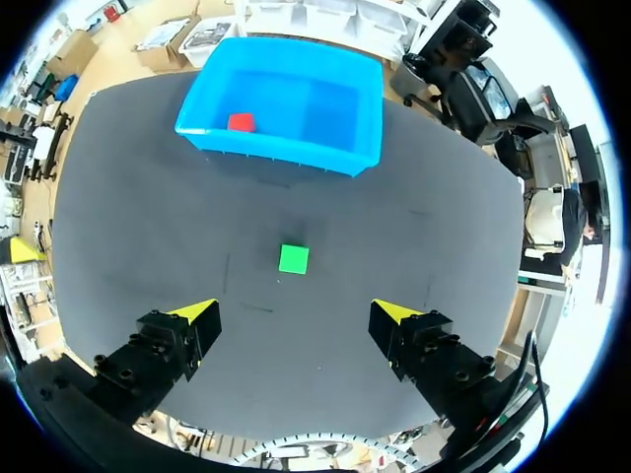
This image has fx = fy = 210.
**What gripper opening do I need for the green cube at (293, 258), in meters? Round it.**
It measures about 0.03 meters.

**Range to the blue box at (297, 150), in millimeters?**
206 millimeters, roughly.

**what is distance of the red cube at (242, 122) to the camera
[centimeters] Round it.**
The red cube at (242, 122) sits about 22 centimeters away.

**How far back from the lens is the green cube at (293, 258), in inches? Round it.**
It's about 9 inches away.

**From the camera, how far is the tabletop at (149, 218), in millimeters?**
Roughly 236 millimeters from the viewpoint.

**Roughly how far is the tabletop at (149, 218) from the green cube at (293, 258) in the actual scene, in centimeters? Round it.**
The distance is about 21 centimeters.

